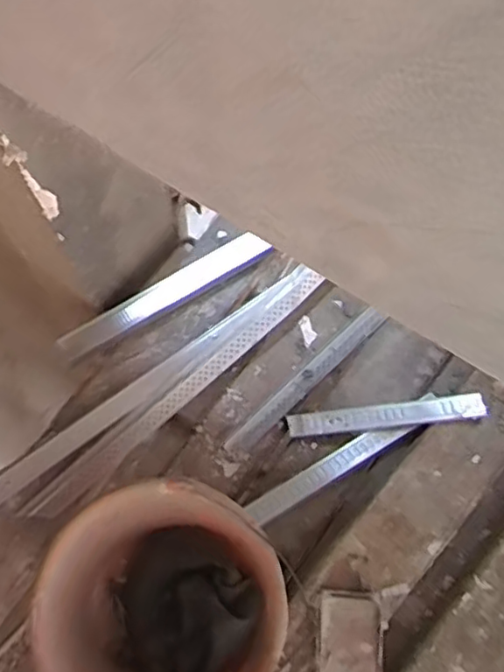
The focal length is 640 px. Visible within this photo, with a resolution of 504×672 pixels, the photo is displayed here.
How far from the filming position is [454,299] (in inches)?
12.79

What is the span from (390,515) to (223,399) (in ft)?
0.883

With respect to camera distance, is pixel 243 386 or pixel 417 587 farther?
pixel 243 386

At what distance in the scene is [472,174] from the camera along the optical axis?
9.65 inches

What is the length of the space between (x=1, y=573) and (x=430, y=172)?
2.487 feet

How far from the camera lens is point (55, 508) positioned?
826 millimetres

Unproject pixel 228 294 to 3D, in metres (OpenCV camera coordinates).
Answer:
(-0.035, -0.061, 0.946)

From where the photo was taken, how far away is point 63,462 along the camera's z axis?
83.0 cm

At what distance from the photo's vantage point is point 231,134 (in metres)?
0.315

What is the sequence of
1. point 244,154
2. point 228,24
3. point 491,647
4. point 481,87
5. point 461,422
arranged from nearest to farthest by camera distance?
point 481,87, point 228,24, point 244,154, point 491,647, point 461,422

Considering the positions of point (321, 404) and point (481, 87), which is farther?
point (321, 404)

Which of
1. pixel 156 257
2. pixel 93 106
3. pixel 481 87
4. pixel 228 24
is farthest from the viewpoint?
pixel 156 257

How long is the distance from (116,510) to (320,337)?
0.402 meters

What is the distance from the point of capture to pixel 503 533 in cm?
77.6

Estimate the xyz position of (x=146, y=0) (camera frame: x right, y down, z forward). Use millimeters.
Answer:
(-45, -141, 271)

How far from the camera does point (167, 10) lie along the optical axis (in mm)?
269

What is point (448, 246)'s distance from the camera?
28.9 centimetres

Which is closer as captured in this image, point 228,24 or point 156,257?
point 228,24

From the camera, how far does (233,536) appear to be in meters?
0.690

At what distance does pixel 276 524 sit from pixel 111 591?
223 millimetres

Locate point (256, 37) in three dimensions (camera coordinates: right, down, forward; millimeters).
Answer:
(2, -114, 248)

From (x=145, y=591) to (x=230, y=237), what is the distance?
19.93 inches

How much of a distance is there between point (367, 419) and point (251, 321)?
0.662 feet
